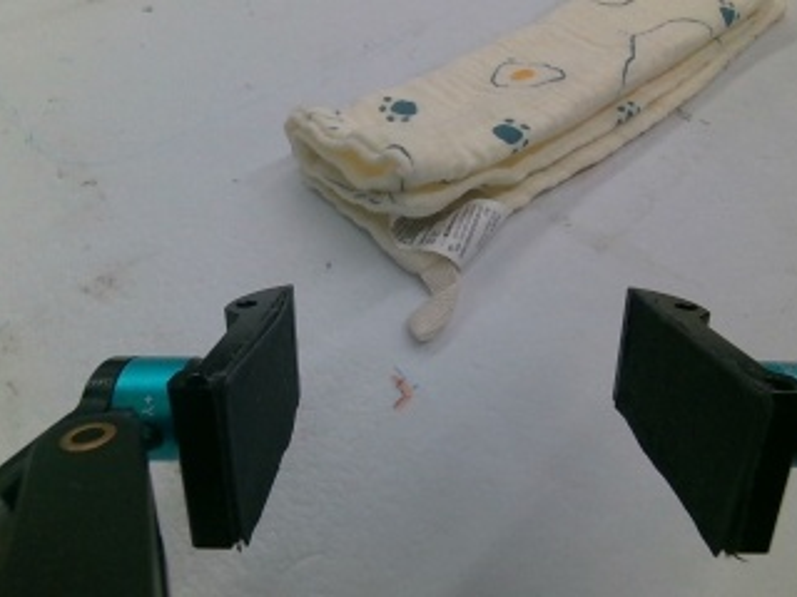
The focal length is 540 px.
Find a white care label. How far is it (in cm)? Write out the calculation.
Pixel: (452, 235)
Edges: (405, 248), (497, 226)
Size in pixels = √((497 − 405)² + (248 − 226)²) = 95 px
Actual size ≈ 3.4 cm
Depth = focal length × actual size ÷ size in pixels = 540 × 3.4 ÷ 95 = 19.3 cm
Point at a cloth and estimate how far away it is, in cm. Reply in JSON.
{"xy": [444, 150], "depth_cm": 17.6}
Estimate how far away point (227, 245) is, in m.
0.193
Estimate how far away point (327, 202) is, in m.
0.206
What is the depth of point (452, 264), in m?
0.181
